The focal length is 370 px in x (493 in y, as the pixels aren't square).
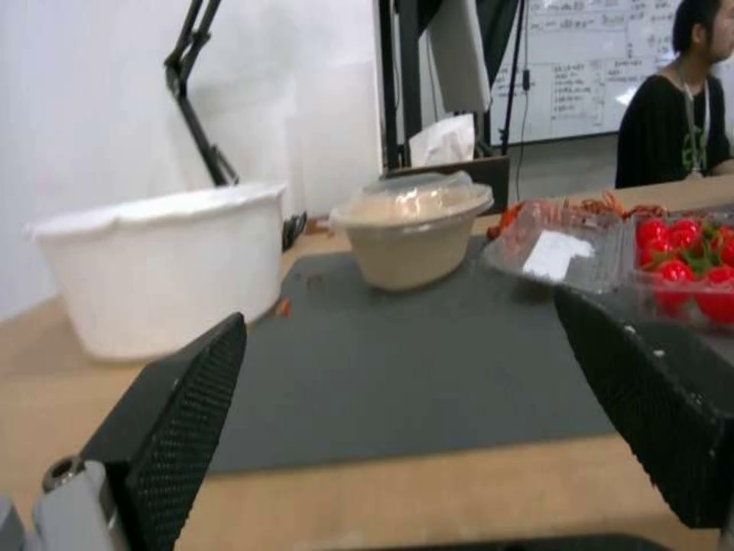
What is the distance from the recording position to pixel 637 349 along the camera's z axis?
8.2 centimetres

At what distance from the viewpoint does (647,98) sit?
1.729 metres

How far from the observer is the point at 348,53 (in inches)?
28.21

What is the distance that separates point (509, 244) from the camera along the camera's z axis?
1.225ft

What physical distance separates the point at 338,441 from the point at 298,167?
600 mm

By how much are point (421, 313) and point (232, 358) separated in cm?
24.6

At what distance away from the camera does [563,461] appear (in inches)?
6.86

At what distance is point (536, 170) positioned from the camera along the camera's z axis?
2.822 meters

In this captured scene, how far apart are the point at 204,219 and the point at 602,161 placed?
127.98 inches

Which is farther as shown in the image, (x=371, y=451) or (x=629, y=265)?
(x=629, y=265)

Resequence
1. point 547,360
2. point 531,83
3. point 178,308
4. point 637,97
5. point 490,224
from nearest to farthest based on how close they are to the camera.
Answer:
point 547,360 → point 178,308 → point 490,224 → point 637,97 → point 531,83

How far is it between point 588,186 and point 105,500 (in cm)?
333.5

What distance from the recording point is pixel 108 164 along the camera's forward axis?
29.16 inches

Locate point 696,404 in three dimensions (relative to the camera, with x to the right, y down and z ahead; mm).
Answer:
(61, 17, 68)

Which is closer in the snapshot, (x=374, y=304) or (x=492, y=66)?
(x=374, y=304)

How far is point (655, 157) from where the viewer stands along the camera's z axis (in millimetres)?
1729

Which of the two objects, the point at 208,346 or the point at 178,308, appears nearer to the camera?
the point at 208,346

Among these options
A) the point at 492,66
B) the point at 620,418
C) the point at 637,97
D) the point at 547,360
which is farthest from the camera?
the point at 637,97

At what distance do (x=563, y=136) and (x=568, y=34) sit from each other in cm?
49.6

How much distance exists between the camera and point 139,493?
0.070 meters

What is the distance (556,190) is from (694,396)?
10.331ft

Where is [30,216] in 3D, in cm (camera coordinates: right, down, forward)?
(-69.1, -9.7, 75.7)

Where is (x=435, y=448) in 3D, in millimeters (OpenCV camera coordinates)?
(36, 66, 192)
